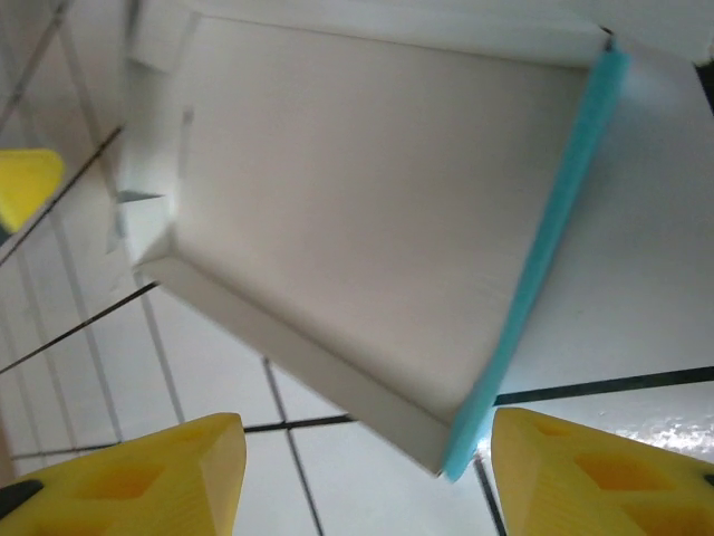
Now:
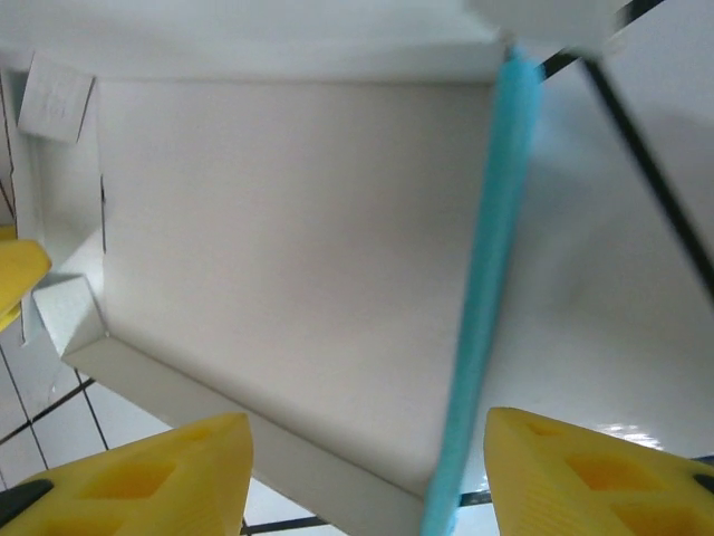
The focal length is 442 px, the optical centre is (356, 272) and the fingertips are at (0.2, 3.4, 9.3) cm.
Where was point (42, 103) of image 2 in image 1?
[147, 30]
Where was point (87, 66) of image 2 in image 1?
[195, 3]
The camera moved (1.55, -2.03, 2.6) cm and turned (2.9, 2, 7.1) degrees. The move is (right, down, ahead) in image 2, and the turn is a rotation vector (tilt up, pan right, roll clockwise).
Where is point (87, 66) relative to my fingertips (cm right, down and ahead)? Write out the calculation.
Match in image 1: (195, 3)
Lens distortion: small
Corrected for the turn = (195, 3) rotated by (-2.9, -2, -7.1) degrees = (152, 51)
Parallax in x = 152 − 87 = 65 px
Pixels from centre = 152 − 356 = -204 px
Depth = (focal length × move right − pixels from centre × move ahead) / parallax = (442 × 1.55 − (-204) × 2.6) / 65 = (685.1 − (-530.4)) / 65 = 1215.5 / 65 = 18.7 cm
Right of the camera ≈ -11.5 cm
Down from the camera ≈ -8.9 cm
Offset = (right, down, depth) − fingertips = (-11.5, -8.9, 18.7) − (0.2, 3.4, 9.3) = (-11.7, -12.3, 9.4) cm
If I closed now, would that point be between the fingertips? no
